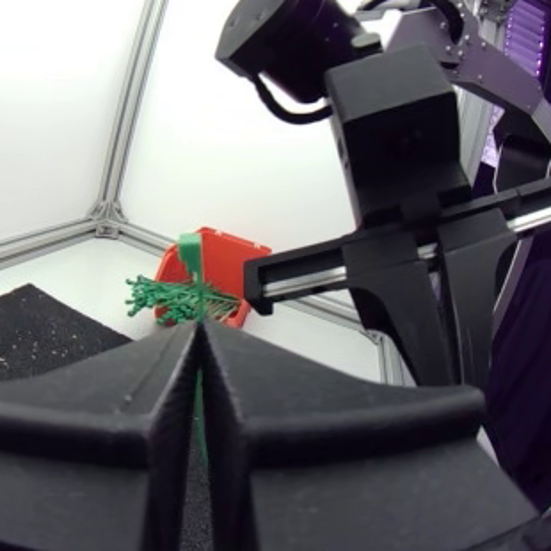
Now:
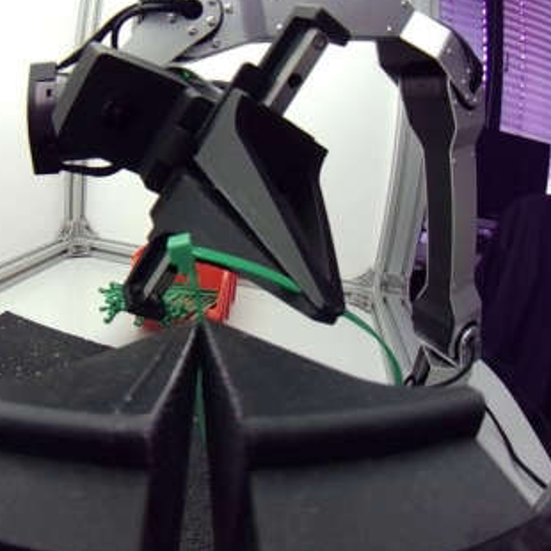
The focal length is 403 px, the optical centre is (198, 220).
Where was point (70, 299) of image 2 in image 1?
[92, 280]
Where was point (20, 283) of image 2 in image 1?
[44, 256]
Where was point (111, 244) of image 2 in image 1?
[138, 231]
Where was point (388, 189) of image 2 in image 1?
hidden
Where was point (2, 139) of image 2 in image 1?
[51, 112]
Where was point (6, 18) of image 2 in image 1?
out of view
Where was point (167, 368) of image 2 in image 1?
on the gripper
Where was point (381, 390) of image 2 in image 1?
on the gripper
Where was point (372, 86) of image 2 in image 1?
hidden
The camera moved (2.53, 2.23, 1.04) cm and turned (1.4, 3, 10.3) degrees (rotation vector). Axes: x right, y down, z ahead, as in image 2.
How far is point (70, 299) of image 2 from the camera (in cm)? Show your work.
Match in image 1: (92, 280)
Lens distortion: too large to triangulate
Depth ≈ 69.8 cm
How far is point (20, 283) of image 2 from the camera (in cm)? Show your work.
Match in image 1: (44, 256)
Lens distortion: too large to triangulate
Depth ≈ 73.8 cm
